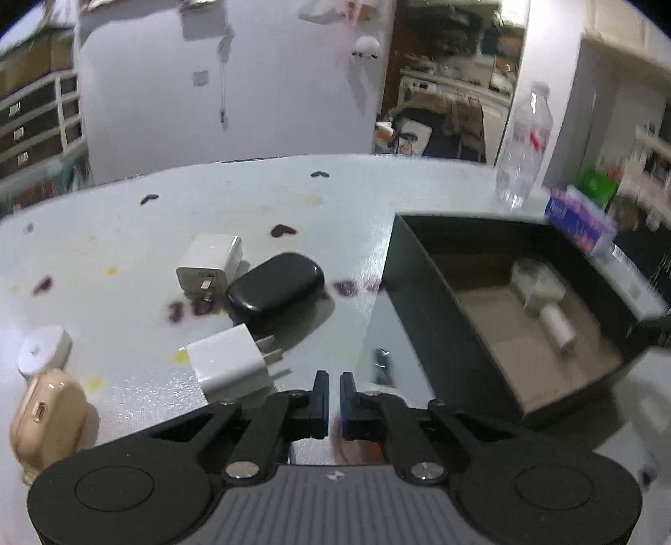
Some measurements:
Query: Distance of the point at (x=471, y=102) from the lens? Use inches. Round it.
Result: 42 inches.
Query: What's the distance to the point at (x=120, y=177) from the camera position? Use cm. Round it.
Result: 91 centimeters.
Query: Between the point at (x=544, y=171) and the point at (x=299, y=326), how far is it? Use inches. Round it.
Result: 72 inches.
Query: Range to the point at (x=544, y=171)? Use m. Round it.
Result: 1.36 meters.
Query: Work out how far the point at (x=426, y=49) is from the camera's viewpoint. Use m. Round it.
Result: 2.36 meters.
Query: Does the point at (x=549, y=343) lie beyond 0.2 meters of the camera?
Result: Yes.
